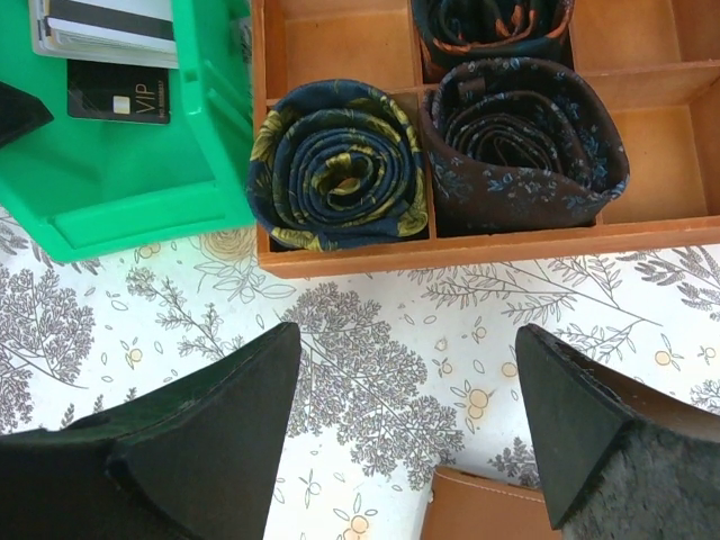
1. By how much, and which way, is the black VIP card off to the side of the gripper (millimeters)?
Left 174 mm
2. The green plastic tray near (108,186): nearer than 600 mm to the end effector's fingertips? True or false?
True
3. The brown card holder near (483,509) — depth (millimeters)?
About 251 mm
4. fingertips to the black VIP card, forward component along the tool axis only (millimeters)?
About 188 mm
